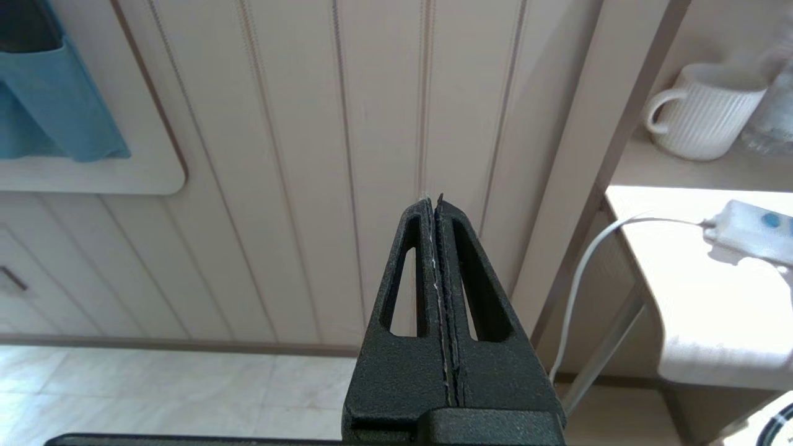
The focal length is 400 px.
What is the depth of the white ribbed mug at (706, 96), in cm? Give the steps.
True span: about 13.6 cm
Endpoints: (670, 153), (726, 66)
Apparent span = sqrt((726 - 670)^2 + (153 - 66)^2) = 103 px
Depth = focal length * true span / apparent span = 400 * 13.6 / 103 = 52.8 cm
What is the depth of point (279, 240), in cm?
73.8
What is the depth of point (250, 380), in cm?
103.0
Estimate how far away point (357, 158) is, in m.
0.60
